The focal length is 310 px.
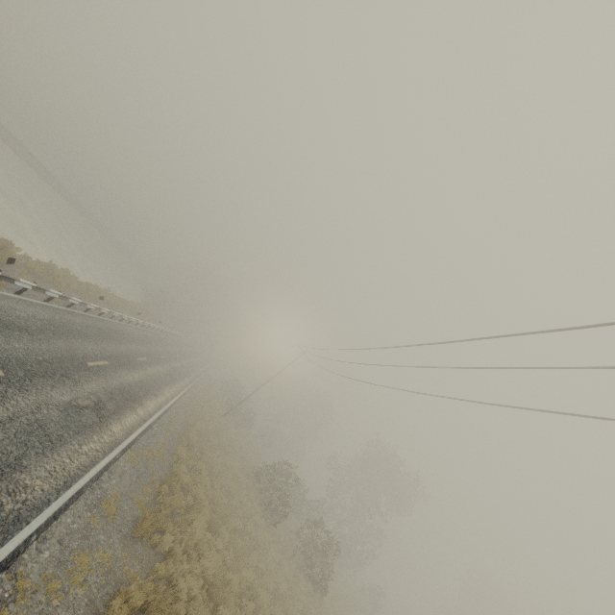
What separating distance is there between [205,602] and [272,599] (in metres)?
5.75

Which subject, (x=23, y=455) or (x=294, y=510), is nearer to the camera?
(x=23, y=455)

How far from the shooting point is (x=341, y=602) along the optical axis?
2239 cm

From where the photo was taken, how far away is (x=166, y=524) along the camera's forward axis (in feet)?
33.1

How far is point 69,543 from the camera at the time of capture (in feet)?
22.5

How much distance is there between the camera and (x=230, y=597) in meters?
10.1

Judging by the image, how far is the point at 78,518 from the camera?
24.7 ft

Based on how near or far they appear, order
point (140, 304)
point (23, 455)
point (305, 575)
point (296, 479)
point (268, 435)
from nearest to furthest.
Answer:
point (23, 455) → point (305, 575) → point (296, 479) → point (140, 304) → point (268, 435)

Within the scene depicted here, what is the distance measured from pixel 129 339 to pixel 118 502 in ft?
49.8

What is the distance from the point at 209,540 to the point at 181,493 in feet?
7.13

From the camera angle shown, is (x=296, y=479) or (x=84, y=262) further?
(x=84, y=262)

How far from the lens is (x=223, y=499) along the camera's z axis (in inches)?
627

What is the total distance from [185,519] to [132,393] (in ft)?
21.8

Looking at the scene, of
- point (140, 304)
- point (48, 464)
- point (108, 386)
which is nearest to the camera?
point (48, 464)

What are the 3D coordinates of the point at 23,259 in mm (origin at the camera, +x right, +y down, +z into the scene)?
(-14501, -2429, 15703)

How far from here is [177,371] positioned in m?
29.4

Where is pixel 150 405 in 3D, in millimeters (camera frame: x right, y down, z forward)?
(-8590, 5333, 16812)

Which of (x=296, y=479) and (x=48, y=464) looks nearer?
(x=48, y=464)
